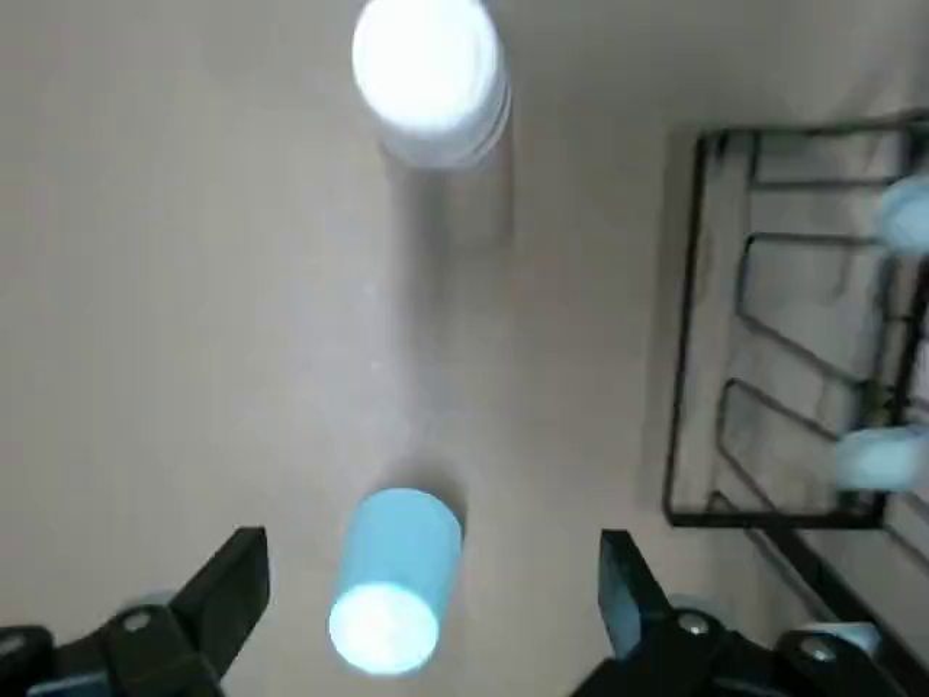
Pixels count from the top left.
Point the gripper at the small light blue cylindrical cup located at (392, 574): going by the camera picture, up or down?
down
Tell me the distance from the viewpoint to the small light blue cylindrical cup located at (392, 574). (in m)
around 0.288m
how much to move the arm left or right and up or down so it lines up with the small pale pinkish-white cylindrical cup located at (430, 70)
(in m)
0.007m to the left / 0.153m up
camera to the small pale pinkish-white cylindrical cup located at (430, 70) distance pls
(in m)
around 0.219m
